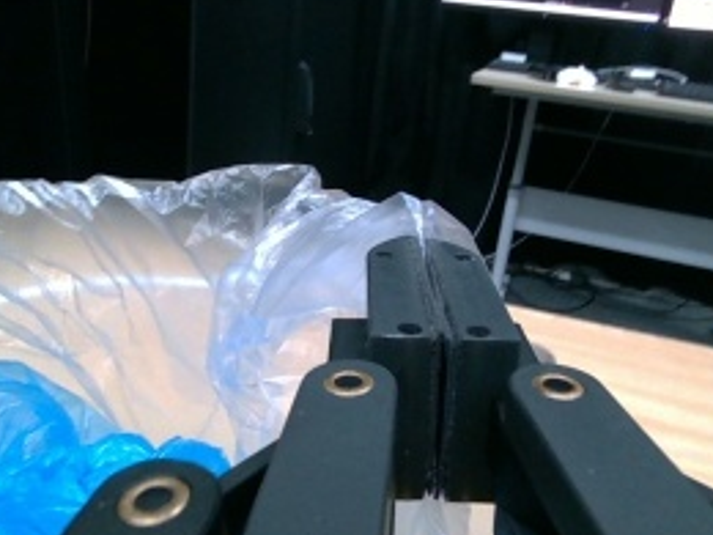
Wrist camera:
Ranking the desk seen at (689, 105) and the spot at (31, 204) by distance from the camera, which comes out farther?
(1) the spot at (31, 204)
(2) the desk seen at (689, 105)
2
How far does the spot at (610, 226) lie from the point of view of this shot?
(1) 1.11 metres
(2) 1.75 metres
2
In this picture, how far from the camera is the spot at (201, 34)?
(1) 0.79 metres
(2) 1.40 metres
2
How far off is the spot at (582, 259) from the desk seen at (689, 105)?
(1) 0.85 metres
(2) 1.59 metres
1
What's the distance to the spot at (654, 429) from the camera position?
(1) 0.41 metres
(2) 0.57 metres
1
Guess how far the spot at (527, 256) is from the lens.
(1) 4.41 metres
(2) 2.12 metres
2
